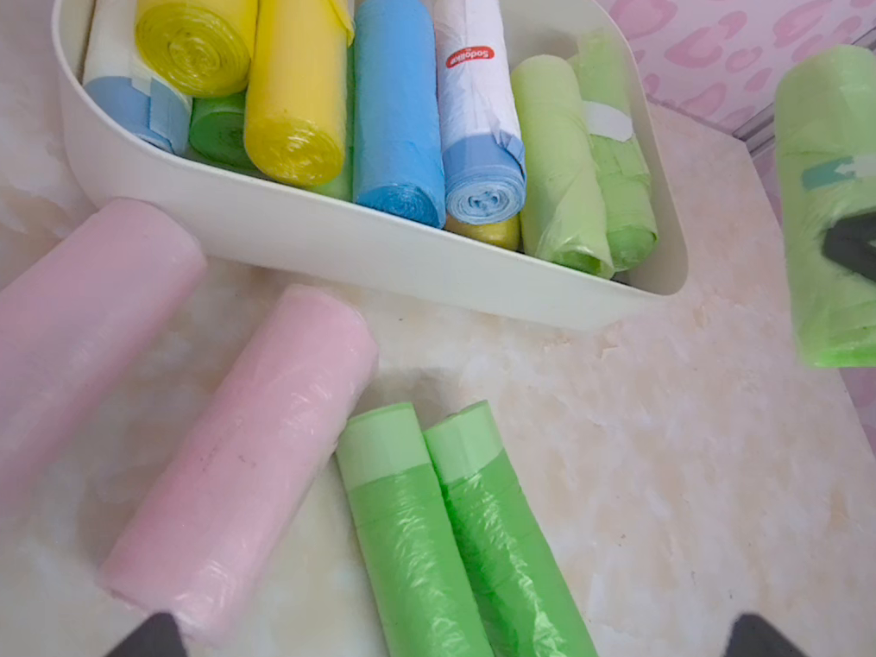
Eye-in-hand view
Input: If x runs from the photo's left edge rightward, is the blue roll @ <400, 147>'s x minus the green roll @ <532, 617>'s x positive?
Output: no
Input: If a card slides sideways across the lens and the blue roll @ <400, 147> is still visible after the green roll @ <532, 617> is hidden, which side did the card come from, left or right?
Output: right
